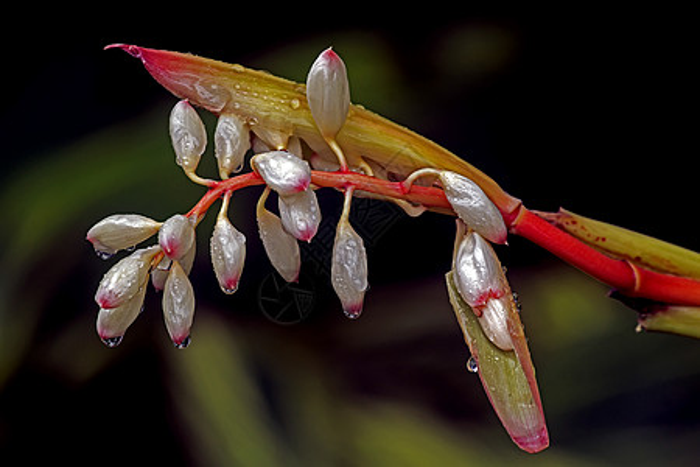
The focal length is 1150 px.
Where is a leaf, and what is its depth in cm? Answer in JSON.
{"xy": [504, 379], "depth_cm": 26.6}
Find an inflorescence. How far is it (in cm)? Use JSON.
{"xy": [290, 223], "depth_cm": 26.0}
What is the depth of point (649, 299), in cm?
30.4
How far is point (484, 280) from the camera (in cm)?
26.4
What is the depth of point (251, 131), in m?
0.280
